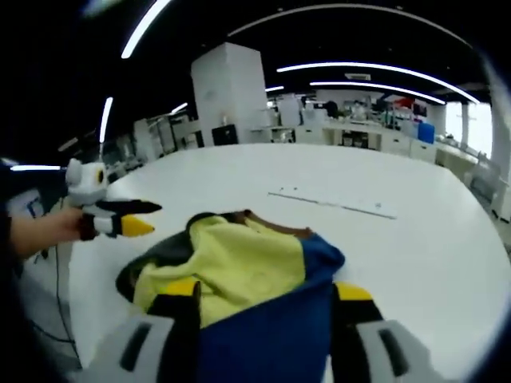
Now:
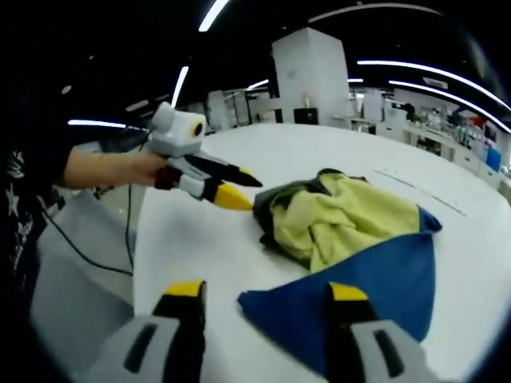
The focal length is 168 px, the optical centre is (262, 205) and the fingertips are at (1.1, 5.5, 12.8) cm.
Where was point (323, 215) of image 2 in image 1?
[164, 291]
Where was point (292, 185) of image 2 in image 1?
[146, 256]
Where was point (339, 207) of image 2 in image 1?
[187, 274]
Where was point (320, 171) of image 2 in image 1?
[191, 218]
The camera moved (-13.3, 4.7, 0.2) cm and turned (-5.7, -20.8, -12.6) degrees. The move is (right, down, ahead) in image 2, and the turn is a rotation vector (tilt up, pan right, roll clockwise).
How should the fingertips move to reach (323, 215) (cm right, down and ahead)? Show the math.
In image 1: (164, 291)
Lens distortion: too large to triangulate
Depth ≈ 18.5 cm
Right of the camera ≈ 7.1 cm
Down from the camera ≈ 1.2 cm
Offset = (right, down, depth) - fingertips = (7.1, 1.2, 18.5) - (1.1, 5.5, 12.8) = (6.0, -4.3, 5.7) cm
Would the fingertips close on that exact spot? no
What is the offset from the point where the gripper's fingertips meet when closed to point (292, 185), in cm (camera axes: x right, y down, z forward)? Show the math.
In image 1: (146, 256)
Lens distortion: too large to triangulate
Depth ≈ 21.8 cm
Right of the camera = (x - centre x) · depth / focal length = (292 - 262) · 21.8 / 168 = 3.9 cm
Down from the camera = (y - centre y) · depth / focal length = (185 - 205) · 21.8 / 168 = -2.6 cm
Offset = (right, down, depth) - fingertips = (3.9, -2.6, 21.8) - (1.1, 5.5, 12.8) = (2.8, -8.1, 9.0) cm
Would the fingertips close on that exact spot? no
